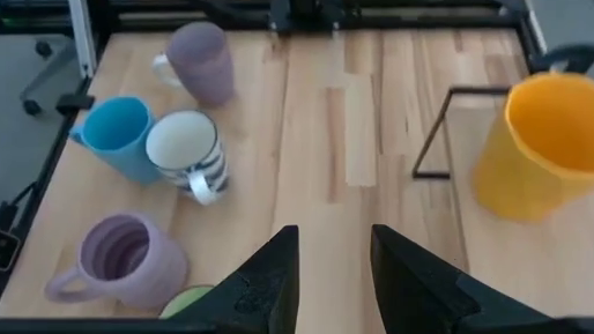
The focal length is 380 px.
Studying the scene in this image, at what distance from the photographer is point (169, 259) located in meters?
0.409

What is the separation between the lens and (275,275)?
73 millimetres

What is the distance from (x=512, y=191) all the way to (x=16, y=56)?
7.731 feet

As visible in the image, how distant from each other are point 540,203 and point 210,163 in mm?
327

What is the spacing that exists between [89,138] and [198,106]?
0.174m

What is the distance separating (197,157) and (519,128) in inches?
12.67

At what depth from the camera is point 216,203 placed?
51.4 centimetres

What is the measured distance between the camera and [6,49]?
6.432 ft

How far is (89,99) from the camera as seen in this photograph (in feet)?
2.031

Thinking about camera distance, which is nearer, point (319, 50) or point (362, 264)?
point (362, 264)

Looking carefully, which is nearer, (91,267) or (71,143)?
(91,267)

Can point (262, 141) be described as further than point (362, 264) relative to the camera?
Yes

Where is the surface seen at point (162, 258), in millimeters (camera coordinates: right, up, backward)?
(-141, -96, -393)

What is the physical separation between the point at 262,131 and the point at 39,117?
160.1cm

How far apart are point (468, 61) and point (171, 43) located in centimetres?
46.7

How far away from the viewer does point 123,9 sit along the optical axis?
2.334ft

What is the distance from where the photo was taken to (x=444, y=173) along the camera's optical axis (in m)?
0.511

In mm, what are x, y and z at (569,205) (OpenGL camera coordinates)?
(242, -34, -326)

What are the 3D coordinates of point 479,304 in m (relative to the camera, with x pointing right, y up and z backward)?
(0.030, -0.023, -0.061)

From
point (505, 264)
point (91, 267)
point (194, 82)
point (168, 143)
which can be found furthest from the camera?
point (194, 82)

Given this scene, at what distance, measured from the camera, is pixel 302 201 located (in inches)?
19.95

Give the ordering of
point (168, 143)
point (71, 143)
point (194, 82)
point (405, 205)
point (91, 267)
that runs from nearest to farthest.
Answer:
point (91, 267)
point (168, 143)
point (405, 205)
point (194, 82)
point (71, 143)

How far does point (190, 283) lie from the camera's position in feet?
1.512
